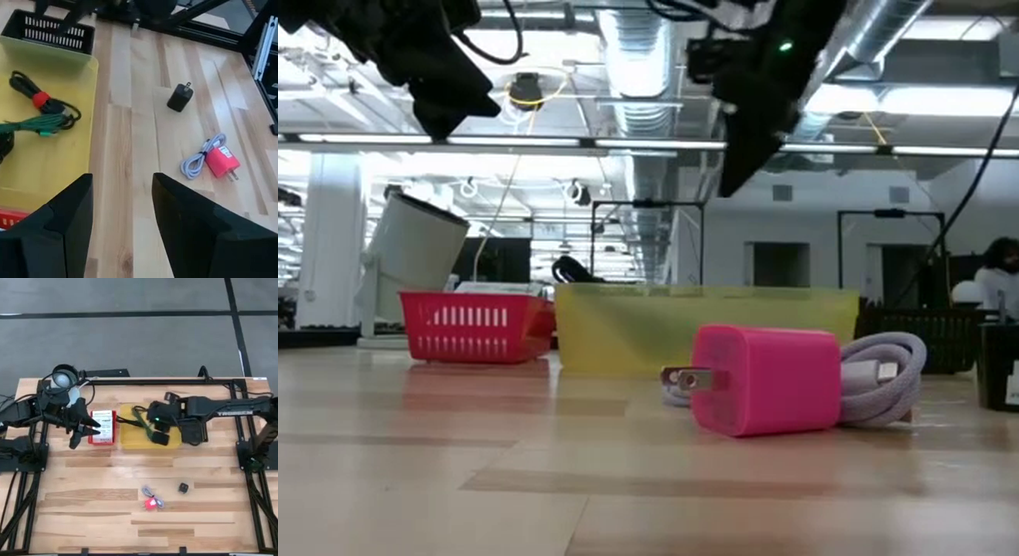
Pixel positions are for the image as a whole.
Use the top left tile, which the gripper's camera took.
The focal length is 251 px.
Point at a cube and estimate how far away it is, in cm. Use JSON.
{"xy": [180, 97], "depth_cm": 45.7}
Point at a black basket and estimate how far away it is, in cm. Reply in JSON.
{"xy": [47, 35], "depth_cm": 49.7}
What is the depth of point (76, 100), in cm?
43.8
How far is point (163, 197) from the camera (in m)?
0.091
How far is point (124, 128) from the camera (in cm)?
42.6
